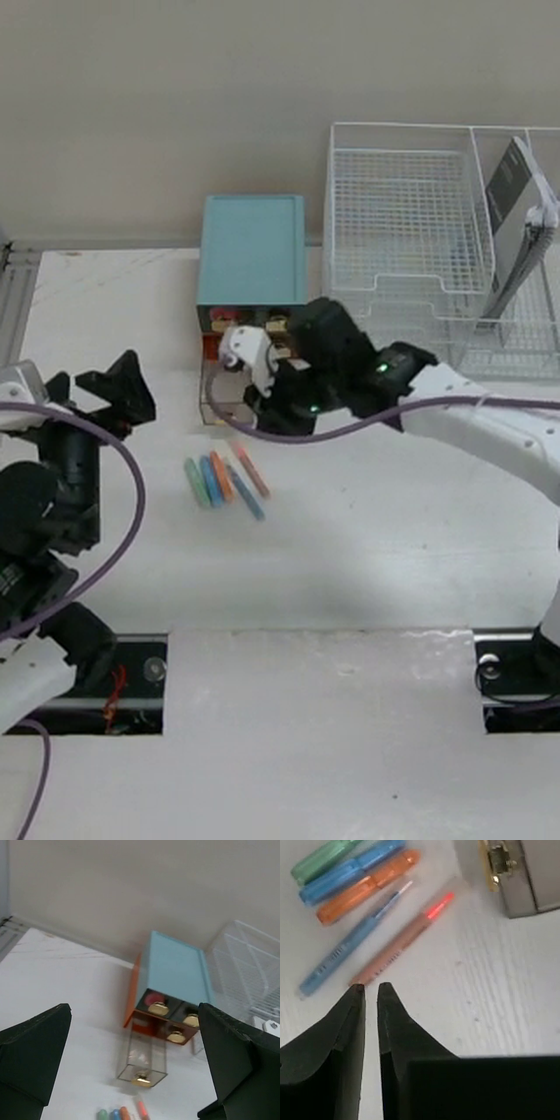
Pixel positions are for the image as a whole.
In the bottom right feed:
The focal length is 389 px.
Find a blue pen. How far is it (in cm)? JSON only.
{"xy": [354, 939], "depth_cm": 28.2}
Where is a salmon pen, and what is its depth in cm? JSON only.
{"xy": [403, 944], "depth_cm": 28.3}
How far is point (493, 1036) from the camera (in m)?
0.286
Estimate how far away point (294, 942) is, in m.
0.291
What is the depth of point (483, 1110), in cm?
3.1
